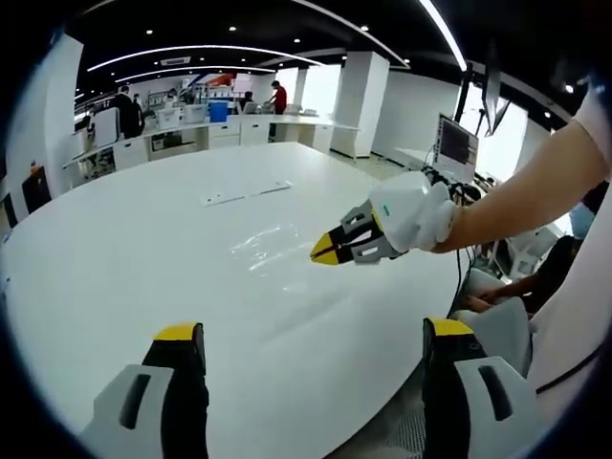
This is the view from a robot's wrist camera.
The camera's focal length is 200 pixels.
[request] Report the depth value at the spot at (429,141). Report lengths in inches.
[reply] It's roughly 141.4 in from the lens.
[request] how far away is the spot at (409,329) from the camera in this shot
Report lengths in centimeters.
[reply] The spot at (409,329) sits about 28.1 cm away.
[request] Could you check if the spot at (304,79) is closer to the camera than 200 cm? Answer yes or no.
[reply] No
